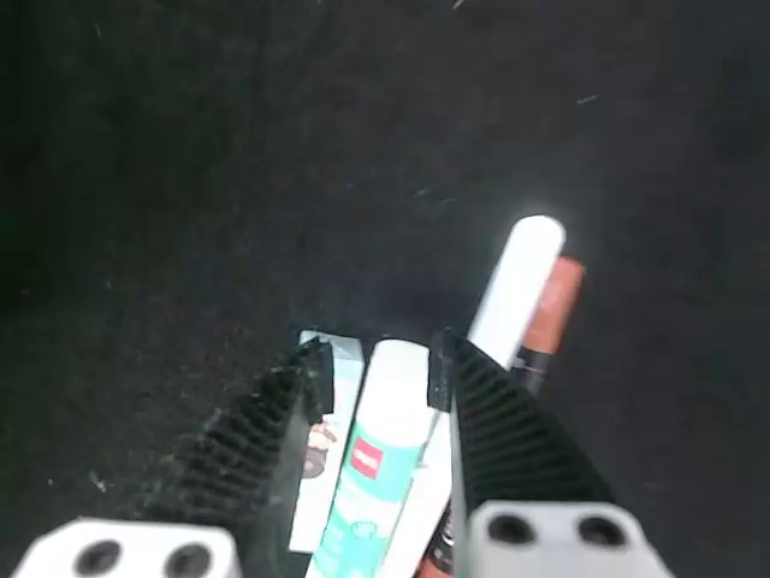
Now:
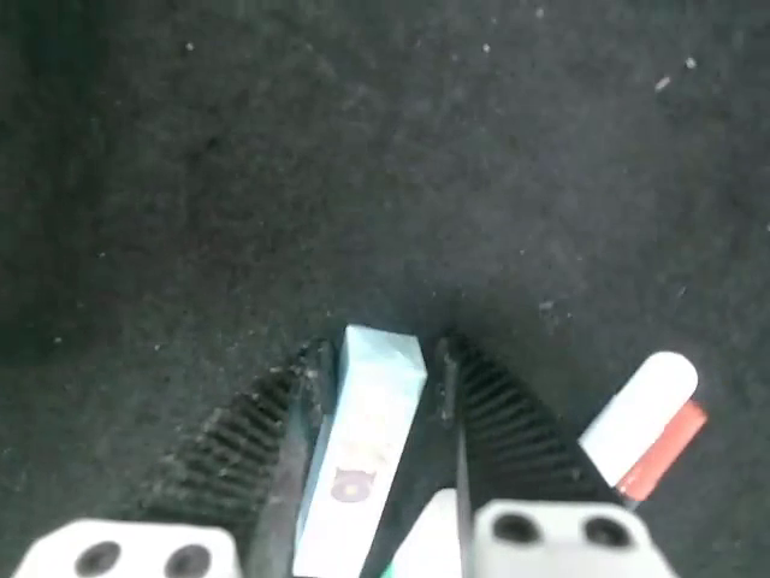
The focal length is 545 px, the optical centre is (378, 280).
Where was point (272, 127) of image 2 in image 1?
[172, 71]
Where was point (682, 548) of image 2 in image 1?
[609, 406]
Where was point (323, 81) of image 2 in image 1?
[205, 28]
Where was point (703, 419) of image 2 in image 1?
[581, 270]
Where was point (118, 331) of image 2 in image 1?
[75, 272]
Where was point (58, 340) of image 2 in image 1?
[26, 288]
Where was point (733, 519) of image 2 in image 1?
[647, 370]
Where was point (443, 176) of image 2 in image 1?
[316, 91]
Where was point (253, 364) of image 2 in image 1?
[194, 284]
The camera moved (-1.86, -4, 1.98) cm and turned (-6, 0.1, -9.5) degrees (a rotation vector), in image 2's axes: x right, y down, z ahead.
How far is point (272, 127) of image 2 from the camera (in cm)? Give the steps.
In image 1: (172, 71)
Lens distortion: small
With the camera's turn undone = (172, 71) rotated by (6, -0.1, 9.5) degrees = (205, -31)
Disparity in y = -31 - 127 = -158 px
Pixels from centre = -31 - 280 = -311 px
Depth = (focal length × move down - pixels from centre × move ahead) / disparity = (545 × (-4) - (-311) × 1.98) / (-158) = (-2180 - (-615.78)) / (-158) = -1564.22 / (-158) = 9.9 cm
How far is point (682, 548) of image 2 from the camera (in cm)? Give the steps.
In image 1: (609, 406)
Lens distortion: small
With the camera's turn undone = (609, 406) rotated by (6, -0.1, 9.5) degrees = (584, 382)
Disparity in y = 382 - 548 = -166 px
Pixels from centre = 382 - 280 = 102 px
Depth = (focal length × move down - pixels from centre × move ahead) / disparity = (545 × (-4) - 102 × 1.98) / (-166) = (-2180 - 201.96) / (-166) = -2381.96 / (-166) = 14.3 cm
